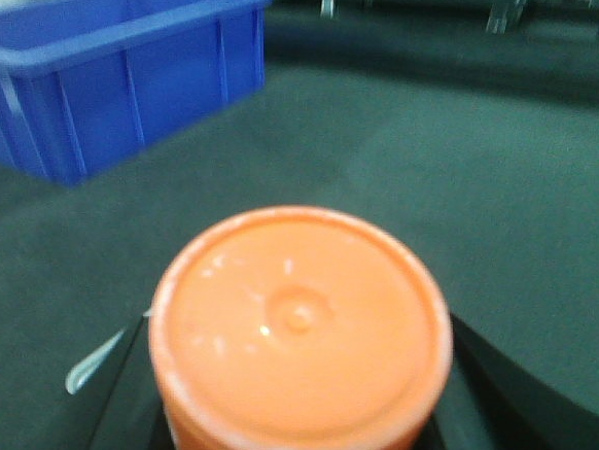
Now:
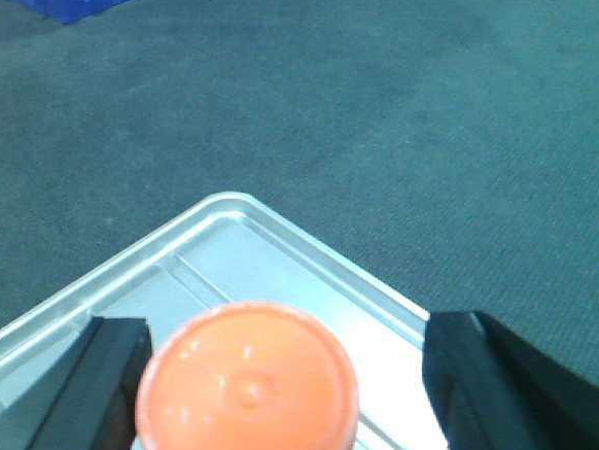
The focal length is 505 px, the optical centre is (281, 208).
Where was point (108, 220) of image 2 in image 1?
[128, 304]
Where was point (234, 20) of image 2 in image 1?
[184, 174]
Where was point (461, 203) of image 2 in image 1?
hidden
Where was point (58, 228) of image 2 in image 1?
[103, 312]
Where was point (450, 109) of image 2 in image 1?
hidden
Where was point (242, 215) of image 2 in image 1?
hidden
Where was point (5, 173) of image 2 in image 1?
[61, 286]
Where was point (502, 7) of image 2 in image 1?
[351, 152]
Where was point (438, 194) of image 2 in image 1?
hidden
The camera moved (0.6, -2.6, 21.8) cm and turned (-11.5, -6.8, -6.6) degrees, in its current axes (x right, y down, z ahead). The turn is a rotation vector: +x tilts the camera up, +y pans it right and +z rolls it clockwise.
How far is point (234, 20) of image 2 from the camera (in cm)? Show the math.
Match in image 1: (184, 174)
Lens distortion: small
Corrected for the turn = (184, 174) rotated by (11.5, 6.8, 6.6) degrees = (253, 63)
Parallax in y = 63 - 20 = 43 px
Pixels from centre = 63 - 208 = -145 px
Depth = (focal length × move down - pixels from centre × move ahead) / parallax = (505 × (-2.6) - (-145) × 21.8) / 43 = (-1313 - (-3161)) / 43 = 1848 / 43 = 43.0 cm
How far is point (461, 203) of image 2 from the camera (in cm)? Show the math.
Match in image 1: hidden, so can't triangulate
Depth ≈ 25.7 cm
